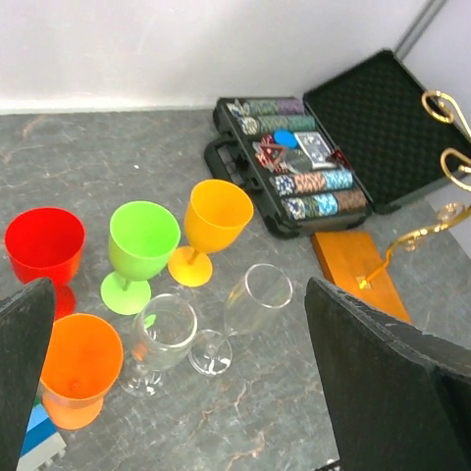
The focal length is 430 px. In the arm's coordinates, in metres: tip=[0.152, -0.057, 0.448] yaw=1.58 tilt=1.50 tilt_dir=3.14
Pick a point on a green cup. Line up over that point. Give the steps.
Green cup: at (145, 233)
Spot straight below the gripper: (95, 462)
Error right in the picture ≈ 0.026 m
Error up in the picture ≈ 0.260 m
Picture right, in the arm's axes = (cos(yaw), sin(yaw)) = (cos(1.58), sin(1.58)) = (-0.009, 1.000)
Picture up, in the arm's axes = (-sin(yaw), cos(yaw)) = (-1.000, -0.009)
Move = error right × picture right + error up × picture up = 0.026 × (-0.009, 1.000) + 0.260 × (-1.000, -0.009) = (-0.260, 0.024) m
New position = tip + move = (0.152, -0.057) + (-0.260, 0.024) = (-0.108, -0.033) m
Length of the move = √((-0.260)² + 0.024²) = 0.261 m
Lined up to begin with (within 0.02 m)? 0.261 ≥ 0.02, so no
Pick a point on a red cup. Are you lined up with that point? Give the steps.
Red cup: at (44, 233)
Spot straight below the gripper: (95, 462)
Error right in the picture ≈ -0.097 m
Error up in the picture ≈ 0.229 m
Picture right, in the arm's axes = (cos(yaw), sin(yaw)) = (cos(1.58), sin(1.58)) = (-0.009, 1.000)
Picture up, in the arm's axes = (-sin(yaw), cos(yaw)) = (-1.000, -0.009)
Move = error right × picture right + error up × picture up = -0.097 × (-0.009, 1.000) + 0.229 × (-1.000, -0.009) = (-0.228, -0.099) m
New position = tip + move = (0.152, -0.057) + (-0.228, -0.099) = (-0.076, -0.156) m
Length of the move = √((-0.228)² + (-0.099)²) = 0.249 m
Lined up (within 0.02 m)? 0.249 ≥ 0.02, so no
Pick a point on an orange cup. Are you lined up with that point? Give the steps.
Orange cup: at (84, 357)
Spot straight below the gripper: (95, 462)
Error right in the picture ≈ -0.029 m
Error up in the picture ≈ 0.076 m
Picture right, in the arm's axes = (cos(yaw), sin(yaw)) = (cos(1.58), sin(1.58)) = (-0.009, 1.000)
Picture up, in the arm's axes = (-sin(yaw), cos(yaw)) = (-1.000, -0.009)
Move = error right × picture right + error up × picture up = -0.029 × (-0.009, 1.000) + 0.076 × (-1.000, -0.009) = (-0.076, -0.030) m
New position = tip + move = (0.152, -0.057) + (-0.076, -0.030) = (0.076, -0.087) m
Length of the move = √((-0.076)² + (-0.030)²) = 0.082 m
Lined up (within 0.02 m)? 0.082 ≥ 0.02, so no
